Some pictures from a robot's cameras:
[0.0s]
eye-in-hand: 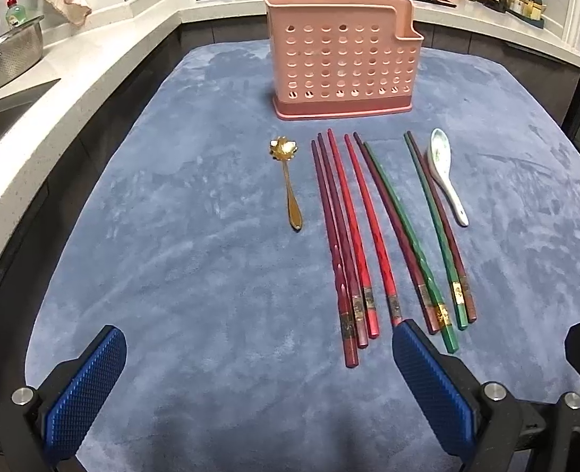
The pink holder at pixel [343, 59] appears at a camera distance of 33.0 cm.
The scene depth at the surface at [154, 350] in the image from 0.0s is 22.0 cm.
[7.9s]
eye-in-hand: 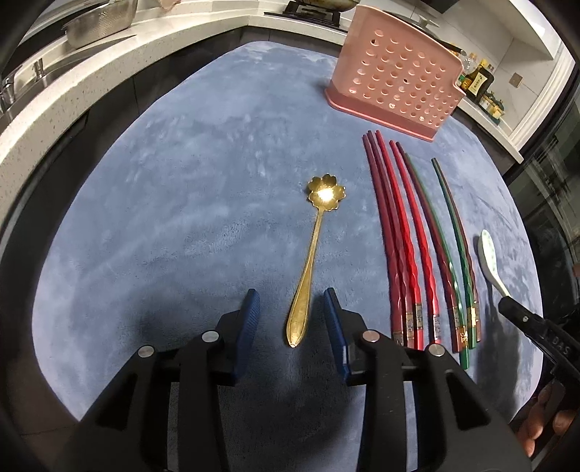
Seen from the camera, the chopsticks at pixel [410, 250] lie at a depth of 16.0 cm.
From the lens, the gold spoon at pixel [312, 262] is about 14.2 cm away.
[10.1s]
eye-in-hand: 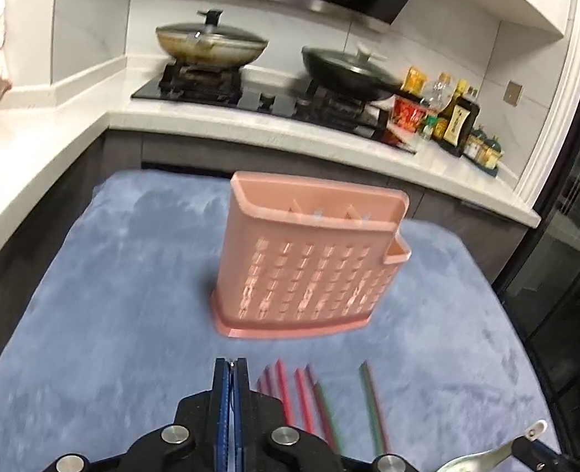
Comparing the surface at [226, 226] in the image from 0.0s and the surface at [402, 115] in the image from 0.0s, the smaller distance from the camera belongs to the surface at [226, 226] in the image from 0.0s.
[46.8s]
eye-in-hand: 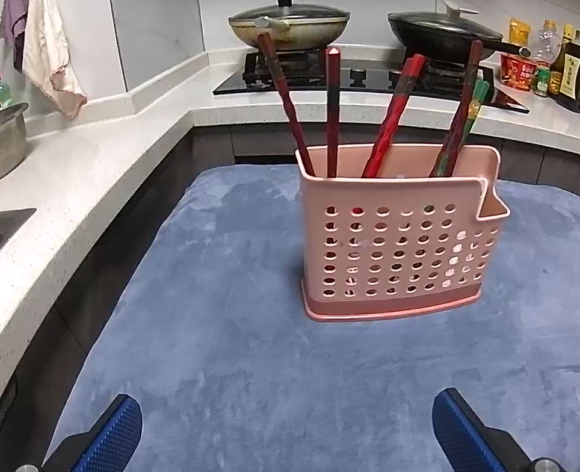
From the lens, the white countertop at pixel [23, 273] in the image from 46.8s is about 32.4 cm away.
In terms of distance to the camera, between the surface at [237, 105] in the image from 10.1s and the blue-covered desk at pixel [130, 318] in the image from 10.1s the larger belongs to the surface at [237, 105] in the image from 10.1s.
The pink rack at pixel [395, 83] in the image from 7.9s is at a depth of 20.4 cm.
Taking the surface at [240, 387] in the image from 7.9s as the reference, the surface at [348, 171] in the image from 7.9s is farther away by 9.5 cm.
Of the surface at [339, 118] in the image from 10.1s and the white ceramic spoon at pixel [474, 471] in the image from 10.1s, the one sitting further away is the surface at [339, 118] in the image from 10.1s.
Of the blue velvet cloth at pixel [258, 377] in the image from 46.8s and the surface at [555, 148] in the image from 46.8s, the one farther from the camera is the surface at [555, 148] in the image from 46.8s.
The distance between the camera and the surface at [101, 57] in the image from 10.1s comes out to 82.1 cm.
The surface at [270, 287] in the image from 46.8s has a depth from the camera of 38.0 cm.
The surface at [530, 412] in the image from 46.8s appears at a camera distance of 24.3 cm.
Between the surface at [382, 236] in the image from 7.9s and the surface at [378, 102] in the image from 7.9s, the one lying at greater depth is the surface at [378, 102] in the image from 7.9s.
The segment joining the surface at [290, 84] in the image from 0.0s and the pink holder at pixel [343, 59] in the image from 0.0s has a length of 6.9 cm.
